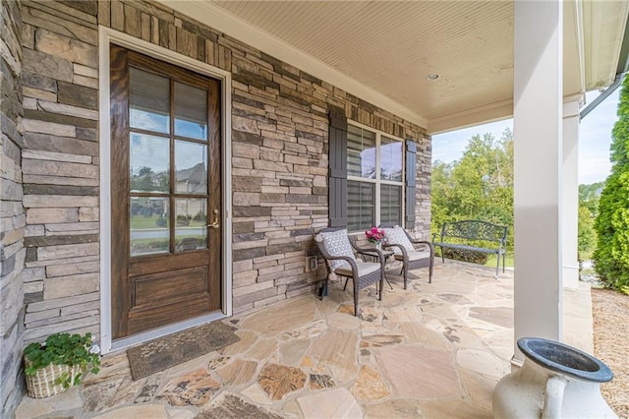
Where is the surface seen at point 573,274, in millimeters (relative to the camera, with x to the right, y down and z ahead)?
(3579, 903, 3537)

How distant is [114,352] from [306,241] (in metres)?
1.99

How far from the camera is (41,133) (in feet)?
5.38

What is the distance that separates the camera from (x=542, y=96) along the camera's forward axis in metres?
1.40

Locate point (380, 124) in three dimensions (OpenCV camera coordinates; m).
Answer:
(1.12, -1.44, 4.32)

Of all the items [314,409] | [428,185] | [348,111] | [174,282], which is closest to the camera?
[314,409]

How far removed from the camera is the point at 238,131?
2543 millimetres

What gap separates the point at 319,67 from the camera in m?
3.26

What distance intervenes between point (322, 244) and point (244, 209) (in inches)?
39.1

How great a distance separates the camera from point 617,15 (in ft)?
7.56

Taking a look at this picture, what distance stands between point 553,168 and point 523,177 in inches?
5.2

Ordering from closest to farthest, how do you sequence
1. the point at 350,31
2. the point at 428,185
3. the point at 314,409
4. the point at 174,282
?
1. the point at 314,409
2. the point at 174,282
3. the point at 350,31
4. the point at 428,185

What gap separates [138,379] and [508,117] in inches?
234

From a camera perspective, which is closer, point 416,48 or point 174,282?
point 174,282

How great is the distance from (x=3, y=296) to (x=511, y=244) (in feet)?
27.8

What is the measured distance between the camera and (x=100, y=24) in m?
1.83

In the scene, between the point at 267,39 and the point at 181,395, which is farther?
the point at 267,39

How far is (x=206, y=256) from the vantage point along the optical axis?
2445 millimetres

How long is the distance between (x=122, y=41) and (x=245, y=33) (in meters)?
1.09

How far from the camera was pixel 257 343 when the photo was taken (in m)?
2.04

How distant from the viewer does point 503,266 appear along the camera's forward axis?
426cm

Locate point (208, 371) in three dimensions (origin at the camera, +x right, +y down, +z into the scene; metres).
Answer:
(-0.70, 1.08, 1.71)
